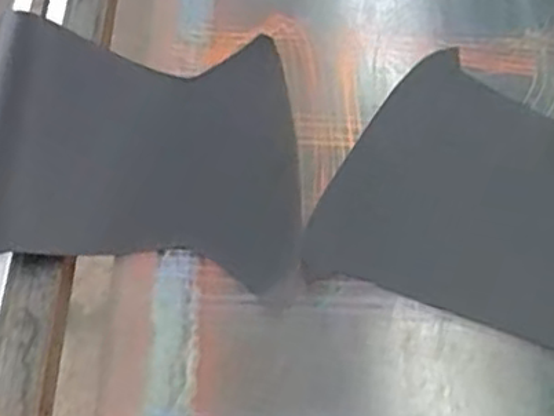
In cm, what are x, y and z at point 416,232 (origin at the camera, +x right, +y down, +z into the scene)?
(13.1, 2.2, 74.8)

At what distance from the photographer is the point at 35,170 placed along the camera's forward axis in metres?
0.79

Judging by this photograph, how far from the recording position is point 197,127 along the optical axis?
76.5 centimetres

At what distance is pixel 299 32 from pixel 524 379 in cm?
41.4

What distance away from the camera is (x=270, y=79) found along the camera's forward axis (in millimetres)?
773

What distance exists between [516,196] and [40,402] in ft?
1.48

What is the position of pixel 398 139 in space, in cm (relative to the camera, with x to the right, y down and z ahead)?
(11.8, -6.6, 77.1)

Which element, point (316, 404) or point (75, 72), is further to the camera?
point (75, 72)

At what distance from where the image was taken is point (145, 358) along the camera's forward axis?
617 mm

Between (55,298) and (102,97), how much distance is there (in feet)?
0.74

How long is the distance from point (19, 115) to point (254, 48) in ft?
0.78

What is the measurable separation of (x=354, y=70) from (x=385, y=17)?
0.336 ft

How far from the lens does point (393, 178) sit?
30.08 inches

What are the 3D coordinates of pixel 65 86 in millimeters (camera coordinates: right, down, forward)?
(-202, -117, 765)

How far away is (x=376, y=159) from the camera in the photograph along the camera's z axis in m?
0.77

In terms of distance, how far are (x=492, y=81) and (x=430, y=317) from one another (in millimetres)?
284

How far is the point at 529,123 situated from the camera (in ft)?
2.52

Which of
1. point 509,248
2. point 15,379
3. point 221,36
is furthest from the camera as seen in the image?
point 221,36

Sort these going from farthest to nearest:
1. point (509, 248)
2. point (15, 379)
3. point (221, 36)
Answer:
point (221, 36), point (509, 248), point (15, 379)

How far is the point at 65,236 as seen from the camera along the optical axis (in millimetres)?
803

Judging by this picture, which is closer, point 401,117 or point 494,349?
point 494,349

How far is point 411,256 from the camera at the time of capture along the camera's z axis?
0.74 m

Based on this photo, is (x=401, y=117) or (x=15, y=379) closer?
(x=15, y=379)
